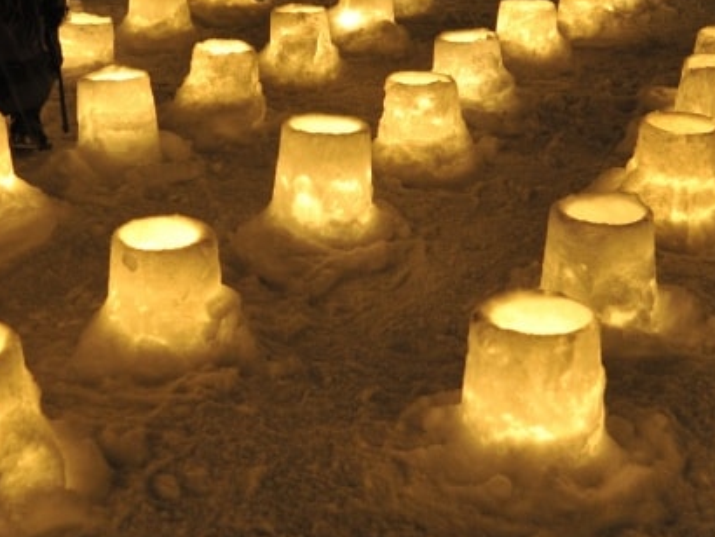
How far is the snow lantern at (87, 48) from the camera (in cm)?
664.8
